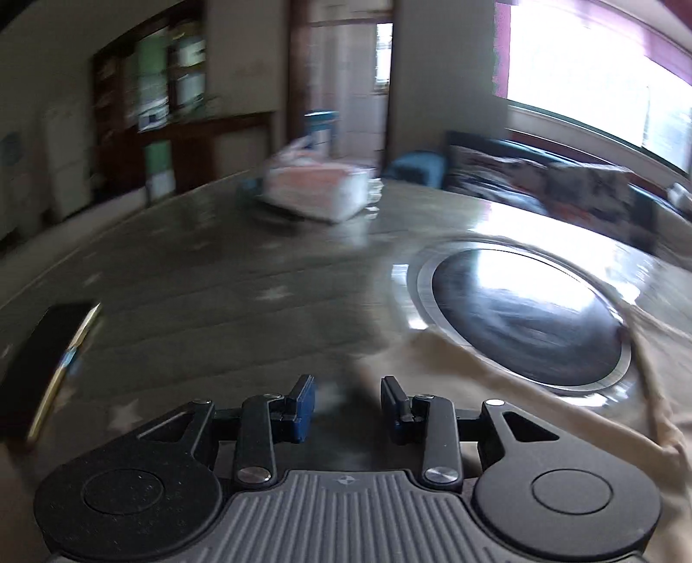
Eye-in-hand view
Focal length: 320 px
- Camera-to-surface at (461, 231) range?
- Seen from the camera, the surface at (461, 231) lies at a depth of 1.4 ft.
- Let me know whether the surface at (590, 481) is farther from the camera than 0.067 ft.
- Yes
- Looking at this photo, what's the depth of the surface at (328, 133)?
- The depth of the surface at (328, 133) is 10.7 ft.
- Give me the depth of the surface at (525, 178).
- From the viewpoint of this photo, the surface at (525, 178) is 5.2 ft away.
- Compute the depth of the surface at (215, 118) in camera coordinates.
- The camera sees the surface at (215, 118) at a depth of 5.8 ft.
